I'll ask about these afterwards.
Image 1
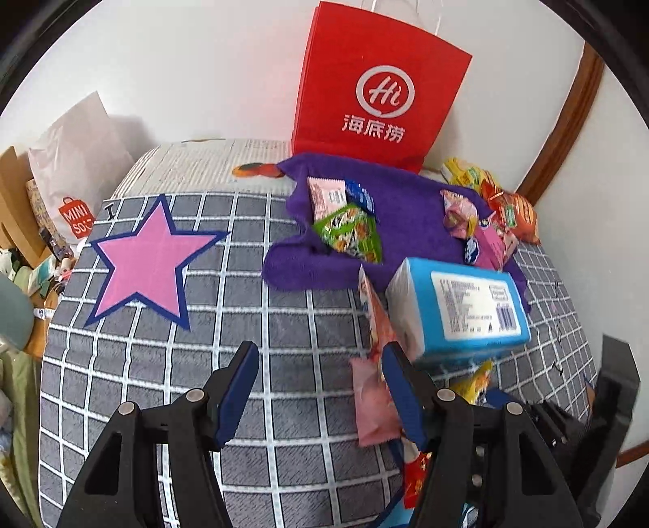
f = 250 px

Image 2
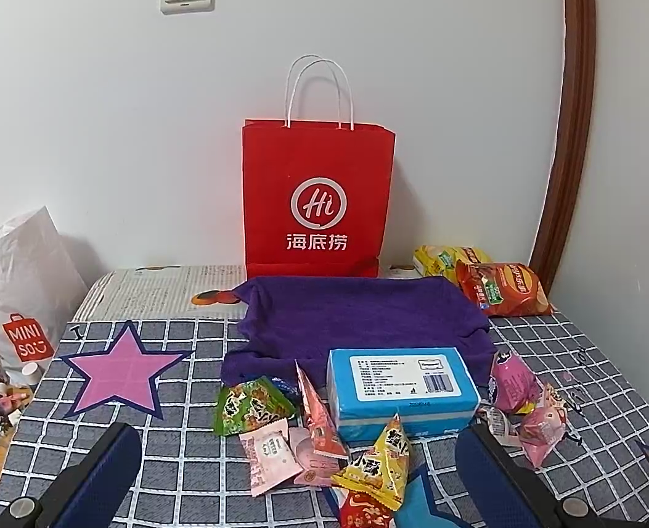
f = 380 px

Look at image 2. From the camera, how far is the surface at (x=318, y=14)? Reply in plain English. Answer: From where the picture was taken, the surface at (x=318, y=14) is about 54.4 centimetres away.
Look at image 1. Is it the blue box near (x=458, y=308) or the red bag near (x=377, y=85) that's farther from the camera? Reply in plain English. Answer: Of the blue box near (x=458, y=308) and the red bag near (x=377, y=85), the one farther from the camera is the red bag.
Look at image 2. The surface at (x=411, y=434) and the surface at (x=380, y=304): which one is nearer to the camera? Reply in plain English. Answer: From the camera's viewpoint, the closer of the surface at (x=411, y=434) and the surface at (x=380, y=304) is the surface at (x=411, y=434).
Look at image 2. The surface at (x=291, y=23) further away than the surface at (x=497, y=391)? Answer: Yep.
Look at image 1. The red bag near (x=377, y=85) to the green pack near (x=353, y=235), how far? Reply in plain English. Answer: distance from the red bag near (x=377, y=85) to the green pack near (x=353, y=235) is roughly 22.3 centimetres
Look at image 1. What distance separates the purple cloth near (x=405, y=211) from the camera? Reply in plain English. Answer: Seen from the camera, the purple cloth near (x=405, y=211) lies at a depth of 34.4 centimetres.
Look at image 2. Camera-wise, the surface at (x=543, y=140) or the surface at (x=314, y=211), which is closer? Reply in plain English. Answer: Of the surface at (x=543, y=140) and the surface at (x=314, y=211), the one in front from the camera's view is the surface at (x=314, y=211).
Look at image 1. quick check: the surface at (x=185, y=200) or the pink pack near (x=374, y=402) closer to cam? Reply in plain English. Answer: Measured from the camera, the closer of the surface at (x=185, y=200) and the pink pack near (x=374, y=402) is the pink pack near (x=374, y=402).
